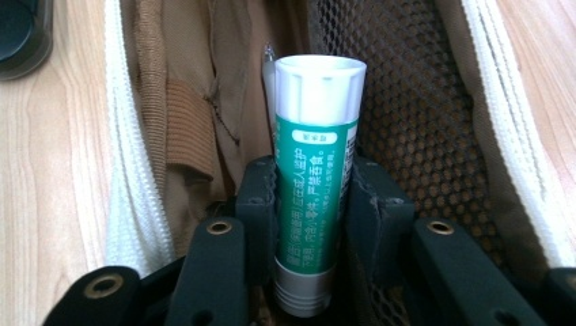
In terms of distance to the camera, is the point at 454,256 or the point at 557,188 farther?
the point at 557,188

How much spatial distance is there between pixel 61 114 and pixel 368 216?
0.184 metres

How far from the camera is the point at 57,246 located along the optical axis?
0.497ft

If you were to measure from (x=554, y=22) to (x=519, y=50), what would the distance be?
0.118ft

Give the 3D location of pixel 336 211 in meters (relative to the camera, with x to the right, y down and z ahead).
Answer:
(0.015, 0.014, 0.090)

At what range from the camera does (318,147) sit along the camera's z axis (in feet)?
0.265

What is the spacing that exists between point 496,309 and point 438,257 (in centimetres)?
1.4

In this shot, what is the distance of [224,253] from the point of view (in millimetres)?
62

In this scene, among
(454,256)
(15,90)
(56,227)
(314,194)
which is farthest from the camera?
(15,90)

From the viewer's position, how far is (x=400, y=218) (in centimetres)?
7.1

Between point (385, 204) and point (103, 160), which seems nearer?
point (385, 204)

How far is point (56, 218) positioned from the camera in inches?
6.11

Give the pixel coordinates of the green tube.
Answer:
(314, 197)

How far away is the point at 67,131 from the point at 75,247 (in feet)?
0.218

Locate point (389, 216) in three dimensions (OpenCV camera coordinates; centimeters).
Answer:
(2.5, 1.3, 7.1)

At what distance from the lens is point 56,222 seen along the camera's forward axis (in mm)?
155

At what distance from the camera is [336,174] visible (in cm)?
8.5

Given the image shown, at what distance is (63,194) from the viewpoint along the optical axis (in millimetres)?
158
